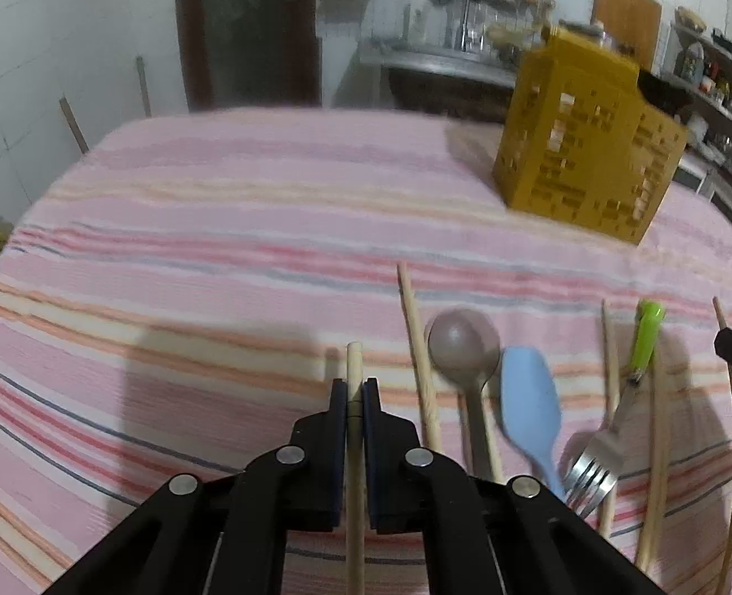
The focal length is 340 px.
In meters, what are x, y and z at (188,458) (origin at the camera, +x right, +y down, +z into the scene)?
(-0.073, 0.066, 0.117)

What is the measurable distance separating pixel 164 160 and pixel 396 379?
11.74 inches

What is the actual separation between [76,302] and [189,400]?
11.3cm

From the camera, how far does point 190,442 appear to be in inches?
4.79

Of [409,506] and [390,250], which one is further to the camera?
[390,250]

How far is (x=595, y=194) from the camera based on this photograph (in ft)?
0.761

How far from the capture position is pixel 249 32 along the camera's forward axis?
1.095 meters

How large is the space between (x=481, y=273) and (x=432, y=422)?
10.2 centimetres

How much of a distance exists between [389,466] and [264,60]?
1633 millimetres

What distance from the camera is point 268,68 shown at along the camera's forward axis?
1.239 meters

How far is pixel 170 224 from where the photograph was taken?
21.1 centimetres

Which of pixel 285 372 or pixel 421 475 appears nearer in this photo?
pixel 421 475

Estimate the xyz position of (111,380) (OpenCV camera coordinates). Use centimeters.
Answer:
(-12.6, 4.1, 13.3)

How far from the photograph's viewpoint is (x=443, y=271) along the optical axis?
0.656 ft

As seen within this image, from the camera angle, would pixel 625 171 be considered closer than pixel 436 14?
Yes

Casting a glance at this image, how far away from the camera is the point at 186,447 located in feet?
0.392

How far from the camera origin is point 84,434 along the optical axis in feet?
0.367

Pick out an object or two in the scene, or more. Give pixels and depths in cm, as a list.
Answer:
- pale wooden chopstick [354,359]: 12.7 cm
- striped cloth [219,240]: 20.3 cm
- grey spoon [463,341]: 16.7 cm
- light blue spoon [529,401]: 14.1 cm
